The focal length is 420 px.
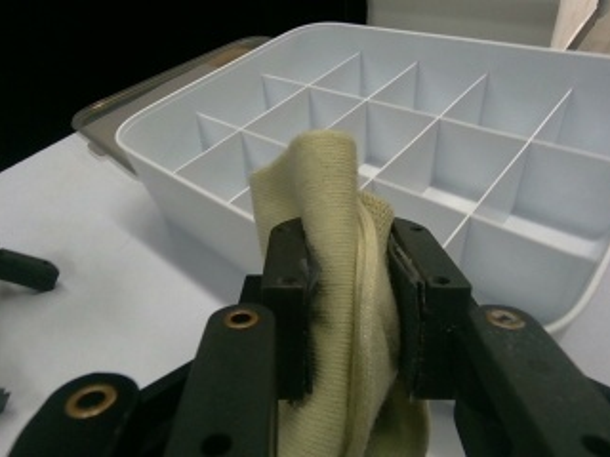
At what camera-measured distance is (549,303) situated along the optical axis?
0.206m

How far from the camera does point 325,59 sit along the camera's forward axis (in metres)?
0.407

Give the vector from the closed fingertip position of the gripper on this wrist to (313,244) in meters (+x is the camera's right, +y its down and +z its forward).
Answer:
(-0.008, -0.003, -0.022)

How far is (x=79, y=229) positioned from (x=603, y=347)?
14.92 inches

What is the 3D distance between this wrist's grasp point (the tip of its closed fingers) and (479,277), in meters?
0.144

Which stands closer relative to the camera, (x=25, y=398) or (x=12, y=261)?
(x=25, y=398)

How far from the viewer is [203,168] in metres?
0.304

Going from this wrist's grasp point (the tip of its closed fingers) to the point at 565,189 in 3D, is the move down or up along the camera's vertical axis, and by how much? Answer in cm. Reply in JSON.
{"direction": "up", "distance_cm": 3.0}

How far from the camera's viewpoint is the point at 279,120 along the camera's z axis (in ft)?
1.126

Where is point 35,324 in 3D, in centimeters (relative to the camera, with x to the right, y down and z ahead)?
(-18.5, 6.6, 28.5)

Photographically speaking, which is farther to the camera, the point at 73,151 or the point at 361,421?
the point at 73,151

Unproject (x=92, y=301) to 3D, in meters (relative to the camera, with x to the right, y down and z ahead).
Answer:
(-0.149, 0.051, 0.292)

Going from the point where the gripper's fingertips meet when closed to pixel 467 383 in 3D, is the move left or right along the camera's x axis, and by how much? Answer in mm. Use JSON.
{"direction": "right", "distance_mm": 18}

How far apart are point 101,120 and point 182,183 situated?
0.326 m

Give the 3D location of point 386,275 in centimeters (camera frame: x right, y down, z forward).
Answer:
(1.8, 1.0, 9.0)

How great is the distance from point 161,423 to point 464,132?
264 mm

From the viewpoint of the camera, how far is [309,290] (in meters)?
0.079

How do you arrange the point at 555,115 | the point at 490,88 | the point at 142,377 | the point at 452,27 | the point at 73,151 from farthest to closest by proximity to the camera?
the point at 452,27
the point at 73,151
the point at 490,88
the point at 555,115
the point at 142,377

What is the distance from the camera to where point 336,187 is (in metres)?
0.092

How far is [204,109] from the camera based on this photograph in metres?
0.358

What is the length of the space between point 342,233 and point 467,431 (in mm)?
44

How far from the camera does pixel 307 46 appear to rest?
402mm

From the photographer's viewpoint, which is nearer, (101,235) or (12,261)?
(12,261)

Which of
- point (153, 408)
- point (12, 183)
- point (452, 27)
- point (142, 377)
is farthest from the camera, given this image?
point (452, 27)

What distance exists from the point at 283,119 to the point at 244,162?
51 millimetres

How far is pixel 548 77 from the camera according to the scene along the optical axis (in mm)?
287

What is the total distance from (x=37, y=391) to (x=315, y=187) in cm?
24.8
